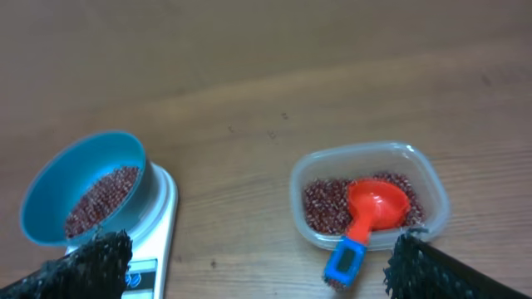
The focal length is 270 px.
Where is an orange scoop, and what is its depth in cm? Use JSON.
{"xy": [379, 204], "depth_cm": 32.6}
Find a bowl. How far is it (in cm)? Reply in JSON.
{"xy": [353, 161], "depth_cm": 34.2}
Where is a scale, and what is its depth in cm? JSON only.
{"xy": [150, 233], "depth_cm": 37.4}
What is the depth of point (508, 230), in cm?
31.0
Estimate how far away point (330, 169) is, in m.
0.351
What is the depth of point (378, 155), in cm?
33.4
